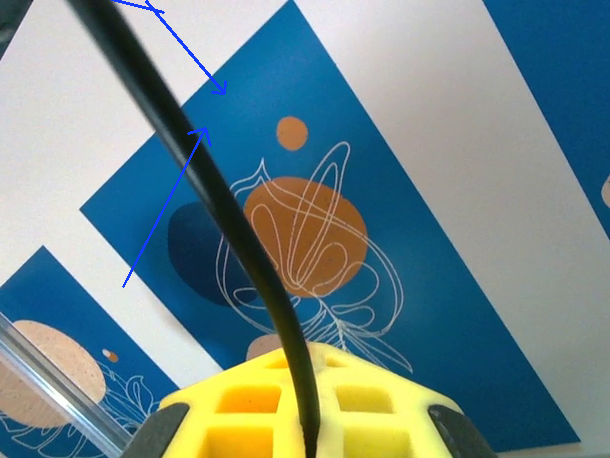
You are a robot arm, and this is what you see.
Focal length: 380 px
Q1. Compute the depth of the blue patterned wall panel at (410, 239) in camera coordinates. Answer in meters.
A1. 0.41 m

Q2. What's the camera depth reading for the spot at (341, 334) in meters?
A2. 0.50 m

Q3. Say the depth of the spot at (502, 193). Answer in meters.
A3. 0.36 m

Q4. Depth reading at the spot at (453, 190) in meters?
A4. 0.37 m

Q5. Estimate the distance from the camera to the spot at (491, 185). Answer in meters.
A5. 0.36 m

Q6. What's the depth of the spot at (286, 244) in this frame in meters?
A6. 0.46 m

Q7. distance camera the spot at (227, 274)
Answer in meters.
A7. 0.51 m

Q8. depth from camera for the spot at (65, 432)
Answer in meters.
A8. 0.75 m

